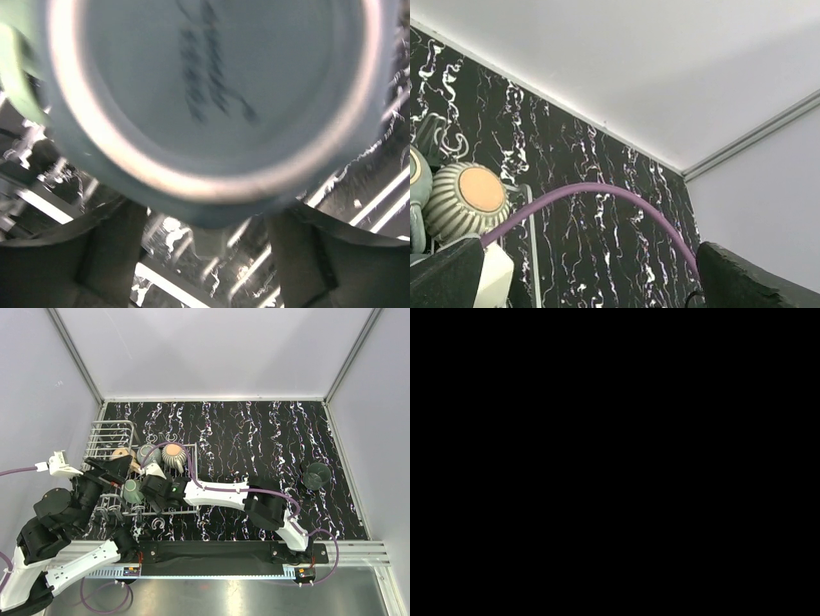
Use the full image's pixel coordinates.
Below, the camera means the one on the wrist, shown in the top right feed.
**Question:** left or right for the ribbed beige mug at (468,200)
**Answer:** left

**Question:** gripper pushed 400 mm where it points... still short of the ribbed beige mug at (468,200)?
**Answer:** no

